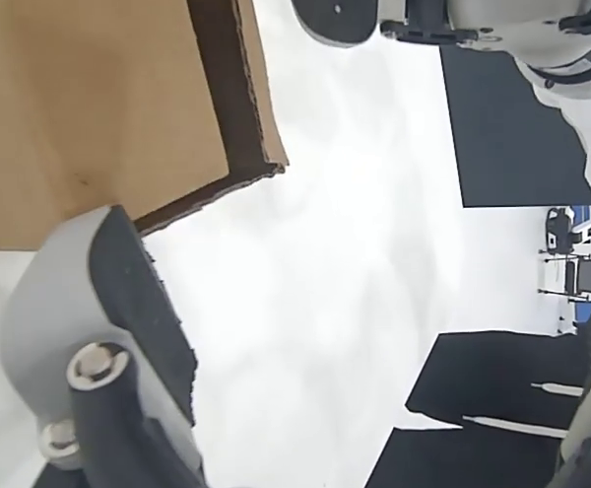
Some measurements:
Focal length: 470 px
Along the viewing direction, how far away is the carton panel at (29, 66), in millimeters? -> 108 millimeters.
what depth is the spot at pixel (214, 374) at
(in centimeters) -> 25.7 centimeters.
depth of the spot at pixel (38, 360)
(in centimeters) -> 8.4 centimeters.
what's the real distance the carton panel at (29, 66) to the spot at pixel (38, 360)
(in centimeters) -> 6.4 centimeters.
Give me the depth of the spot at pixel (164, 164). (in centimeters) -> 13.0 centimeters.
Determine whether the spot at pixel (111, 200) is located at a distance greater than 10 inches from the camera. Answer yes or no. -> No.
